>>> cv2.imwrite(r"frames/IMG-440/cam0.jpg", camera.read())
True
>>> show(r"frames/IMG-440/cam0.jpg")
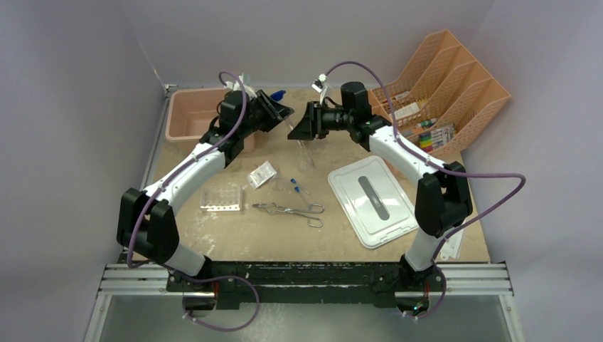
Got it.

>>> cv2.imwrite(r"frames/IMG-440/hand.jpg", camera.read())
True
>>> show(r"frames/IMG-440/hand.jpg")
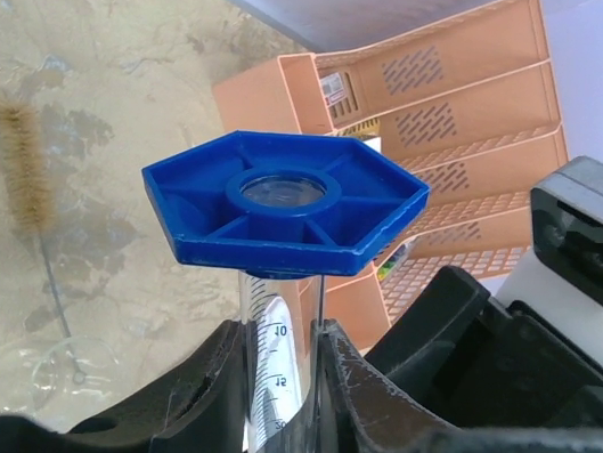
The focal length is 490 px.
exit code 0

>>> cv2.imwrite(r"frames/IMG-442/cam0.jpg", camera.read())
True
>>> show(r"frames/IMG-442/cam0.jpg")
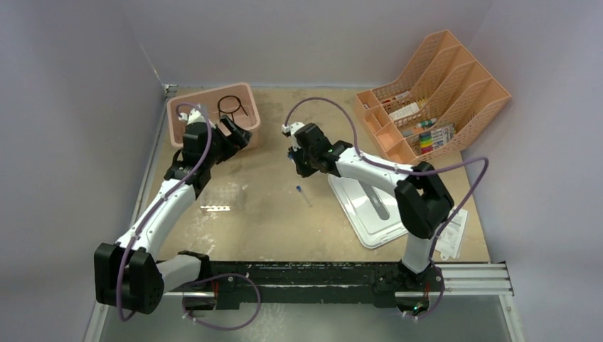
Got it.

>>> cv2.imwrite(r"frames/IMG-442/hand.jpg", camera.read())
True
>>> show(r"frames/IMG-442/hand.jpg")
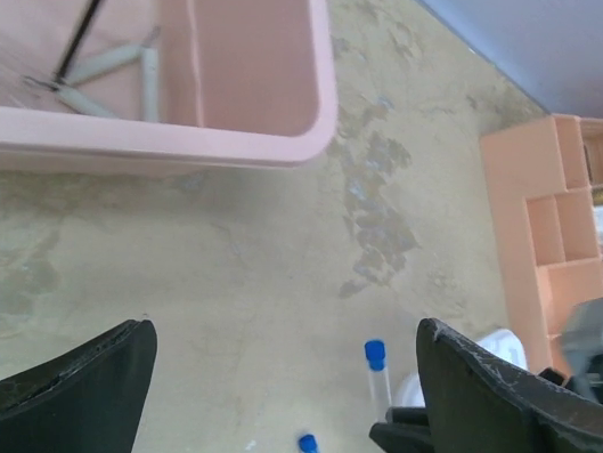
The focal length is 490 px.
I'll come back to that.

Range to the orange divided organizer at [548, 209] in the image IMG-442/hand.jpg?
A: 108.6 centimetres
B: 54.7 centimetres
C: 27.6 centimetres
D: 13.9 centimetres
B
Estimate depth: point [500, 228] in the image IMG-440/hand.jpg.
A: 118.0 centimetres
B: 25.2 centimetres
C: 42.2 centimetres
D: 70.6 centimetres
D
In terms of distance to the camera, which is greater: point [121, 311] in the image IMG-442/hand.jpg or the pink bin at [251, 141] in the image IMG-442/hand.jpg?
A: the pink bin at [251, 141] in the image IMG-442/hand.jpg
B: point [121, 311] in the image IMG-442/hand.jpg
B
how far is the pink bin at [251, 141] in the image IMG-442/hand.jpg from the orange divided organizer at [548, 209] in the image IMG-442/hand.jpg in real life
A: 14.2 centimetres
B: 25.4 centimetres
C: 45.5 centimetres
C
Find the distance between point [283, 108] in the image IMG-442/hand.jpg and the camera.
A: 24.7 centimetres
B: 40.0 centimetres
A
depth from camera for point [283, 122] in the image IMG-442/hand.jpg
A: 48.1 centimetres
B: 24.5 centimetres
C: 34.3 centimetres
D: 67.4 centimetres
B
